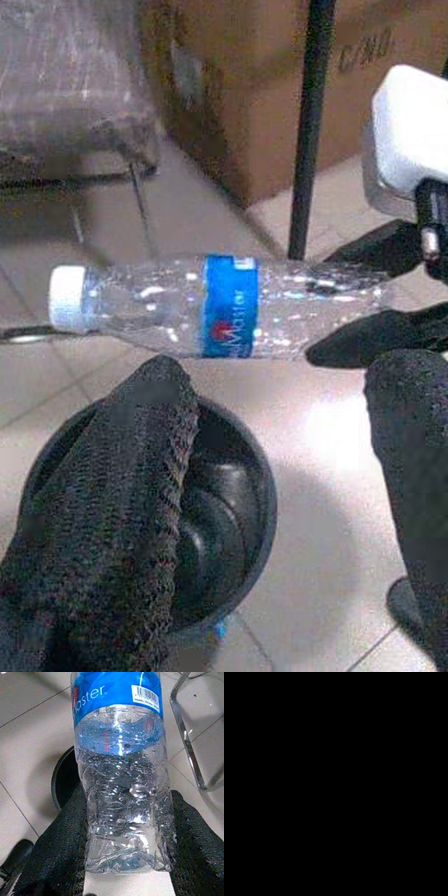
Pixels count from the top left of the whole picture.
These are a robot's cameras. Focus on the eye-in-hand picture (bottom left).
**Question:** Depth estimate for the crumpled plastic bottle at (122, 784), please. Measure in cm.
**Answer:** about 7.7 centimeters

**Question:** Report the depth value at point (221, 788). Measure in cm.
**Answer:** about 67.1 centimeters

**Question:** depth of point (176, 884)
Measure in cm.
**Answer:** about 7.6 centimeters

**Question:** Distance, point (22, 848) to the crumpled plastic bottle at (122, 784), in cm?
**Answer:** about 60.5 centimeters

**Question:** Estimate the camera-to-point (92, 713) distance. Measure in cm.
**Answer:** about 8.1 centimeters

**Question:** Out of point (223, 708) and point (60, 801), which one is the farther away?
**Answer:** point (223, 708)

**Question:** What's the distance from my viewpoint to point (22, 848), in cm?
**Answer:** about 57.6 centimeters

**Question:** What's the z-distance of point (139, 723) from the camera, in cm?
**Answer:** about 8.0 centimeters

